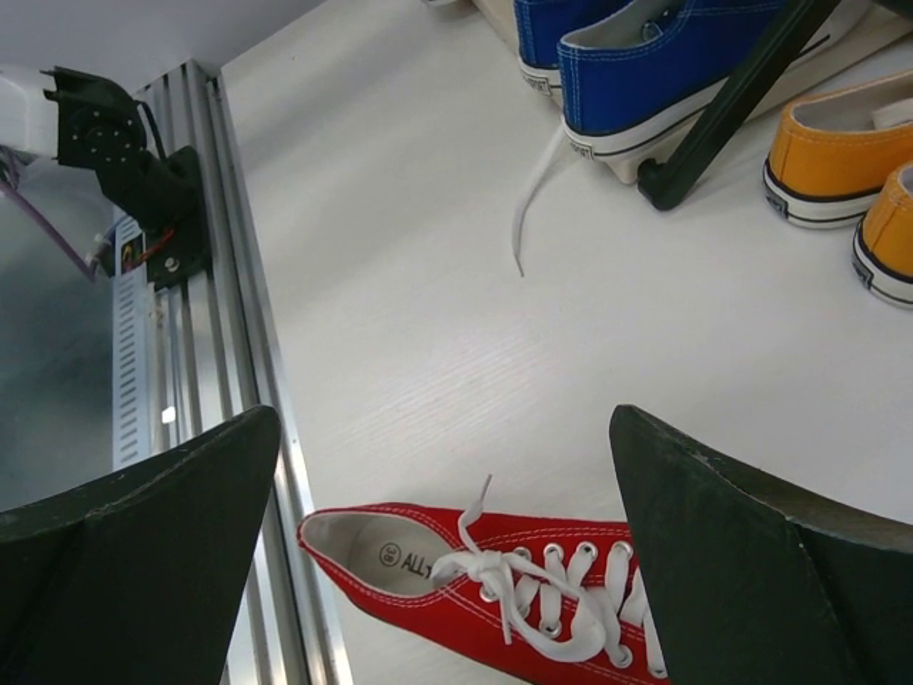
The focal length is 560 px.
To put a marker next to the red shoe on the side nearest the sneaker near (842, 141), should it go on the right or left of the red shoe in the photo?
right
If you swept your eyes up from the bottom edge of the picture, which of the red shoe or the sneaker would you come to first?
the red shoe
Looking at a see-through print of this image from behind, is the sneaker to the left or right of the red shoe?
left
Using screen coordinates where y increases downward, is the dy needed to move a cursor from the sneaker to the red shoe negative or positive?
positive
